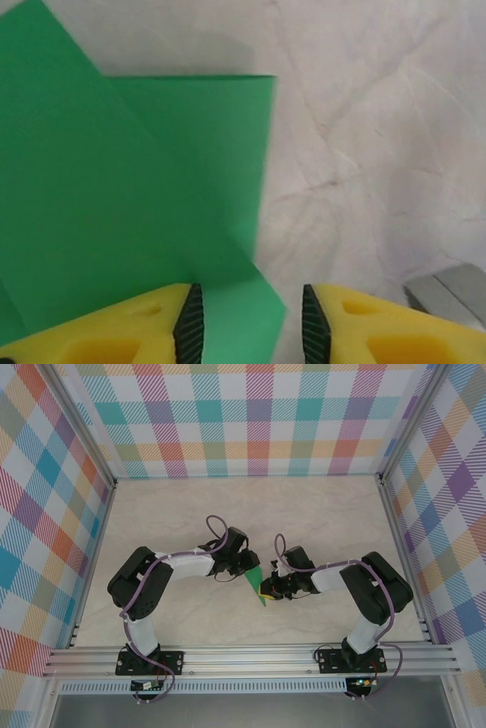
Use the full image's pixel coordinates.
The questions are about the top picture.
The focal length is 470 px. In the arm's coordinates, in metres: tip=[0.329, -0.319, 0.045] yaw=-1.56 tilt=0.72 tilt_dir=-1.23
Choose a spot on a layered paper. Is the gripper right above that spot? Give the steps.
Layered paper: at (52, 176)
Where the gripper would land: (197, 268)
Error right in the image: about -0.030 m
Error up in the image: about 0.029 m
Image right, in the arm's axes = (cos(yaw), sin(yaw)) = (cos(-1.56), sin(-1.56)) = (0.011, -1.000)
Image up, in the arm's axes = (-sin(yaw), cos(yaw)) = (1.000, 0.011)
Move = error right * image right + error up * image up = -0.030 * (0.011, -1.000) + 0.029 * (1.000, 0.011) = (0.029, 0.030) m
Target = tip + move = (0.329, -0.319) + (0.029, 0.030) = (0.358, -0.289) m
Distance to move = sqrt(0.029^2 + 0.030^2) = 0.042 m
Lined up (within 0.02 m)? 0.042 >= 0.02, so no
